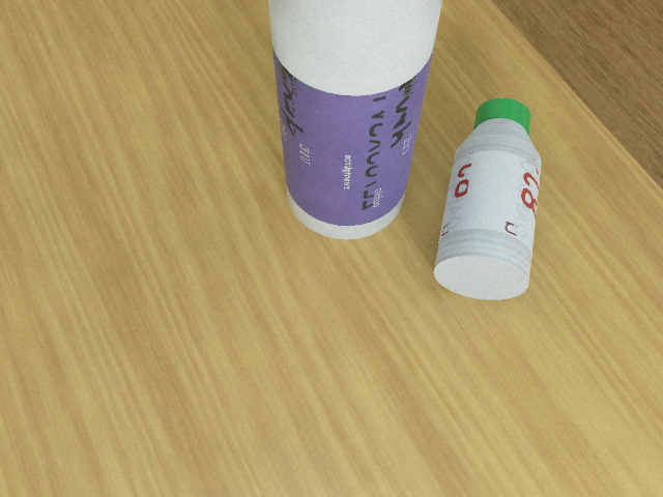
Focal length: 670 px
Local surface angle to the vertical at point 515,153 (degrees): 76
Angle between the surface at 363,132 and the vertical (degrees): 0
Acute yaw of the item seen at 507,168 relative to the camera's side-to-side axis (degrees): 77
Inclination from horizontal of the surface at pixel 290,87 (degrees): 90
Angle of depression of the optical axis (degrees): 62
